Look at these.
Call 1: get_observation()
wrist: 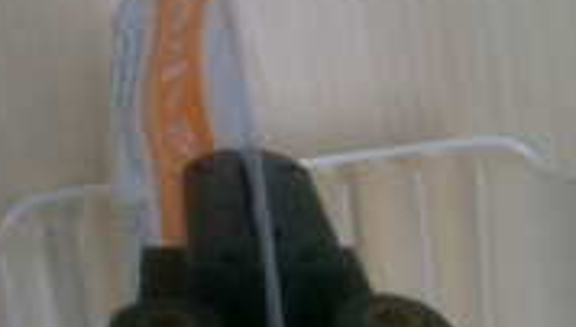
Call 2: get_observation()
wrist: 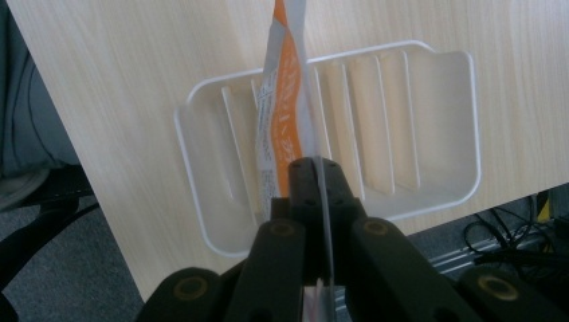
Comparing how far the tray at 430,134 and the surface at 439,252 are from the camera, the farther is the surface at 439,252.
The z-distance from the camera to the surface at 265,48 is 29.5 centimeters.
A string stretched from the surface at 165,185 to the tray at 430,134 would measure 27.6 centimeters.
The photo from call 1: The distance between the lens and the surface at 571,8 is 36.4 centimeters.
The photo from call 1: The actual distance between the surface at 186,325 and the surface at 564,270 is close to 25.9 centimeters.
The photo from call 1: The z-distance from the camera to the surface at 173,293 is 8.5 centimeters.
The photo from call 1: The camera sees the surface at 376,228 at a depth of 33.4 centimeters.
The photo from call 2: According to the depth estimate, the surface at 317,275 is 8.0 centimeters from the camera.
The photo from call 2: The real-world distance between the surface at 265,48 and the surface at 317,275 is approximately 26.0 centimeters.
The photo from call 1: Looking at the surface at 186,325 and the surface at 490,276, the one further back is the surface at 490,276.
